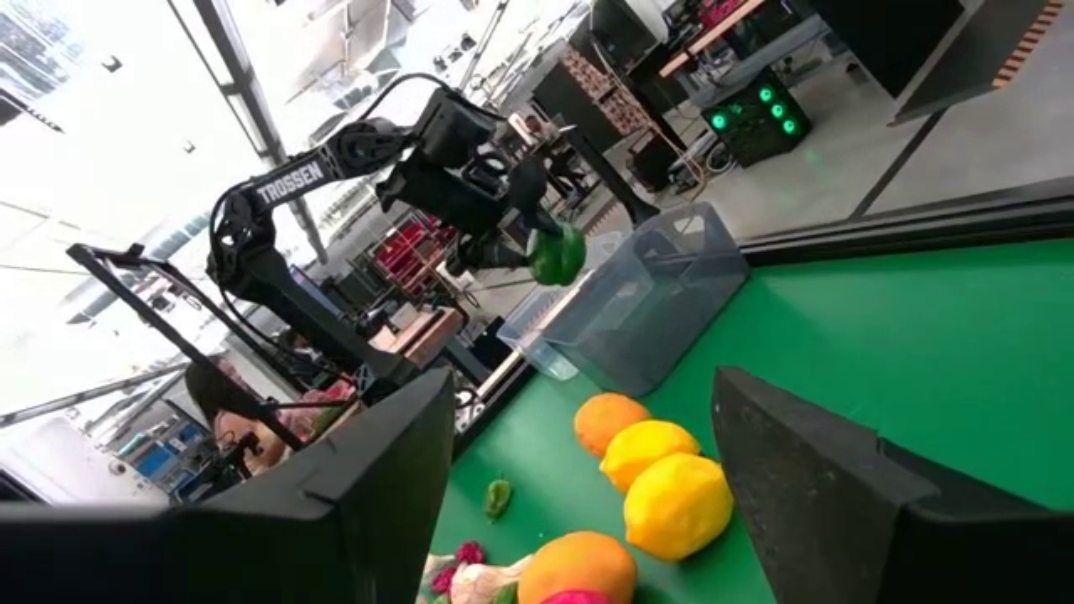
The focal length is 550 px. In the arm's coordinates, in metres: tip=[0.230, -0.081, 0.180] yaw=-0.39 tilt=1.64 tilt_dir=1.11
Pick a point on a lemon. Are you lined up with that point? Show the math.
Lemon: pixel (650, 438)
Spot straight below the gripper: below the picture
Error right in the picture ≈ -0.045 m
Error up in the picture ≈ 0.241 m
Picture right, in the arm's axes = (cos(yaw), sin(yaw)) = (cos(-0.39), sin(-0.39)) = (0.925, -0.380)
Picture up, in the arm's axes = (-sin(yaw), cos(yaw)) = (0.380, 0.925)
Move = error right * picture right + error up * picture up = -0.045 * (0.925, -0.380) + 0.241 * (0.380, 0.925) = (0.050, 0.240) m
Goal = tip + move = (0.230, -0.081) + (0.050, 0.240) = (0.280, 0.159) m
Distance to move = sqrt(0.050^2 + 0.240^2) = 0.245 m
Lined up (within 0.02 m)? 0.245 >= 0.02, so no
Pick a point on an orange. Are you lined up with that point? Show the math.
Orange: pixel (609, 411)
Spot straight below the gripper: below the picture
Error right in the picture ≈ -0.067 m
Error up in the picture ≈ 0.308 m
Picture right, in the arm's axes = (cos(yaw), sin(yaw)) = (cos(-0.39), sin(-0.39)) = (0.925, -0.380)
Picture up, in the arm's axes = (-sin(yaw), cos(yaw)) = (0.380, 0.925)
Move = error right * picture right + error up * picture up = -0.067 * (0.925, -0.380) + 0.308 * (0.380, 0.925) = (0.055, 0.310) m
Goal = tip + move = (0.230, -0.081) + (0.055, 0.310) = (0.285, 0.229) m
Distance to move = sqrt(0.055^2 + 0.310^2) = 0.315 m
Lined up (within 0.02 m)? 0.315 >= 0.02, so no
